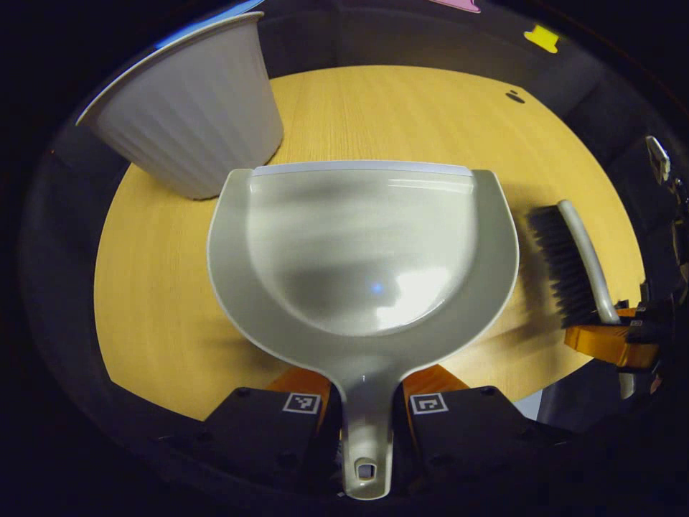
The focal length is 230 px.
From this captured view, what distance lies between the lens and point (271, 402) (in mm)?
66

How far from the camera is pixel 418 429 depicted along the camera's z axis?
0.051 metres

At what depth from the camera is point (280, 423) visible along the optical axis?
5.5cm

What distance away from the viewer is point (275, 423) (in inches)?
2.15

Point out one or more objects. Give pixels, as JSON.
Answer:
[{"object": "white ribbed garbage bin", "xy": [193, 115]}, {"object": "light grey dustpan", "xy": [365, 251]}, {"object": "small broom", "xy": [573, 266]}]

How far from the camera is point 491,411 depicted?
49 millimetres

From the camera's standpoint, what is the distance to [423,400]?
65 millimetres

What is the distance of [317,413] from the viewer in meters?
0.061

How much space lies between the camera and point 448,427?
0.157 feet
